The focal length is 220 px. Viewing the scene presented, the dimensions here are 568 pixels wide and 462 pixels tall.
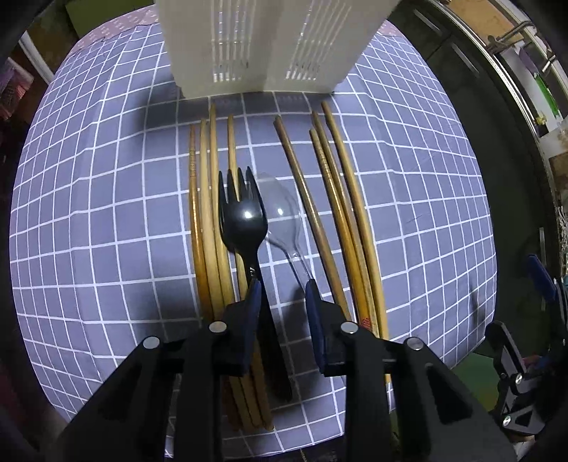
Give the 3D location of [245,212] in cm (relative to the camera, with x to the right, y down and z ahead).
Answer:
(-2.1, -1.2, 12.6)

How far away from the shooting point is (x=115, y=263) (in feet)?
0.39

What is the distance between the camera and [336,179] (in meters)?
0.15

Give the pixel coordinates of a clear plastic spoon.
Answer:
(284, 220)

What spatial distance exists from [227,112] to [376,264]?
15.9cm

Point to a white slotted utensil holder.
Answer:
[256, 42]

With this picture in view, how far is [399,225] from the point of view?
159mm

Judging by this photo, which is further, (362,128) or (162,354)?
(362,128)

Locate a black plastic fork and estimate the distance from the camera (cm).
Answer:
(241, 216), 12.5 cm

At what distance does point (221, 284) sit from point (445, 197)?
0.22 metres

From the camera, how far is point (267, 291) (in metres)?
0.14

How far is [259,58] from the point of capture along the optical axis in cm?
11.1

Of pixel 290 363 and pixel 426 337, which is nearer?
pixel 290 363

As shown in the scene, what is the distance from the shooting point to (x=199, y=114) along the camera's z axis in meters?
0.14

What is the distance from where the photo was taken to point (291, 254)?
141mm

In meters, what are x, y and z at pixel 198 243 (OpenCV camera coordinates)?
(-0.052, 0.007, 0.129)

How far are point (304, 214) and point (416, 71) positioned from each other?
11.77 inches

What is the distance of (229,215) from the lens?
12.6 centimetres

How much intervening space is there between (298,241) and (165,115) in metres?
0.14

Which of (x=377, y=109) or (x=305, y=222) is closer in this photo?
(x=305, y=222)
